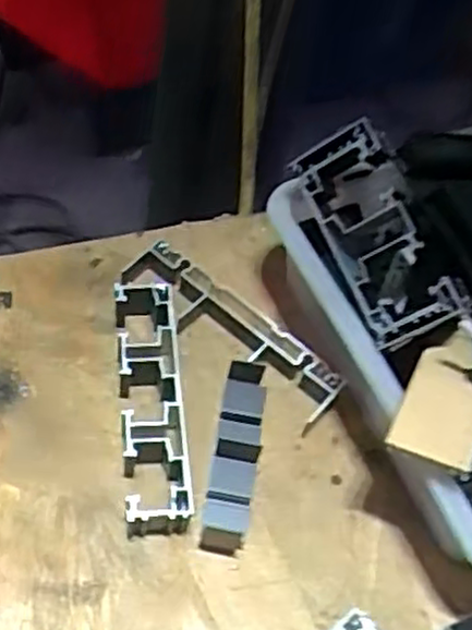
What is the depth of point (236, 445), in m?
0.405
